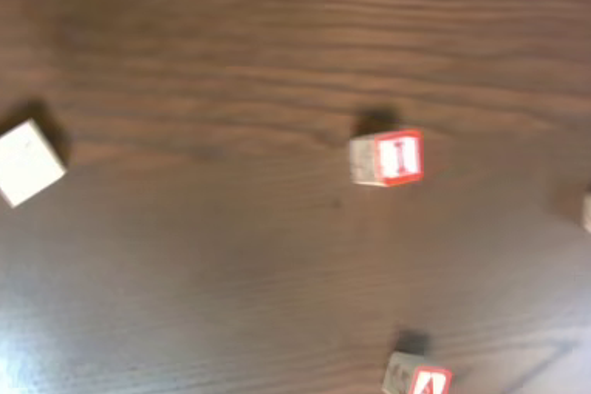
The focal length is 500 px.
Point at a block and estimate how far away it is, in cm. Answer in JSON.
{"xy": [17, 159], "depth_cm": 24.1}
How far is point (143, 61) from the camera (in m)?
0.280
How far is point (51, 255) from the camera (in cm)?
28.2
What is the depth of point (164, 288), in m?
0.305
